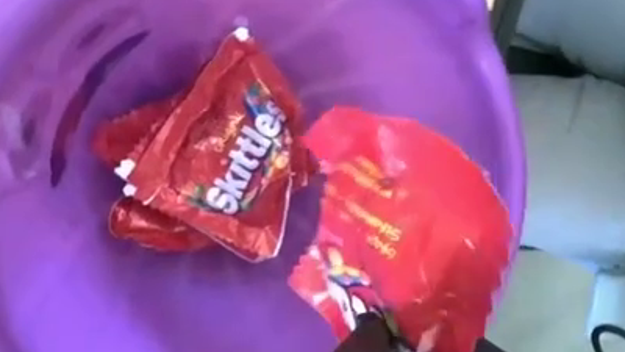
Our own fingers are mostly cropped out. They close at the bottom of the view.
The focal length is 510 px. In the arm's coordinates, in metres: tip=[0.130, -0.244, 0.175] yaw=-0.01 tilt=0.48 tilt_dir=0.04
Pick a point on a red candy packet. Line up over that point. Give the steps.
Red candy packet: at (407, 266)
Where the gripper would land: (259, 215)
Offset right in the image ~ -0.008 m, after correcting for the viewing angle (in raw pixels, the point is right of the landing spot)
Offset up in the image ~ 0.021 m, after correcting for the viewing angle (in raw pixels, the point is below the landing spot)
Image right, in the arm's axes = (cos(yaw), sin(yaw)) = (cos(-0.01), sin(-0.01)) = (1.000, -0.010)
Image up, in the arm's axes = (-sin(yaw), cos(yaw)) = (0.010, 1.000)
Move = offset right * image right + offset up * image up = -0.008 * (1.000, -0.010) + 0.021 * (0.010, 1.000) = (-0.008, 0.021) m
New position = tip + move = (0.130, -0.244) + (-0.008, 0.021) = (0.122, -0.223) m
Length of the move = sqrt((-0.008)**2 + 0.021**2) = 0.022 m
Lined up before moving (within 0.02 m)? 0.022 >= 0.02, so no
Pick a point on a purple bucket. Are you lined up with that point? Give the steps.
Purple bucket: at (47, 337)
Where the gripper would land: (259, 215)
Offset right in the image ~ -0.076 m
Offset up in the image ~ -0.015 m
Image right, in the arm's axes = (cos(yaw), sin(yaw)) = (cos(-0.01), sin(-0.01)) = (1.000, -0.010)
Image up, in the arm's axes = (-sin(yaw), cos(yaw)) = (0.010, 1.000)
Move = offset right * image right + offset up * image up = -0.076 * (1.000, -0.010) + (-0.015) * (0.010, 1.000) = (-0.076, -0.014) m
New position = tip + move = (0.130, -0.244) + (-0.076, -0.014) = (0.054, -0.258) m
Length of the move = sqrt((-0.076)**2 + (-0.014)**2) = 0.077 m
Lined up (within 0.02 m)? 0.077 >= 0.02, so no
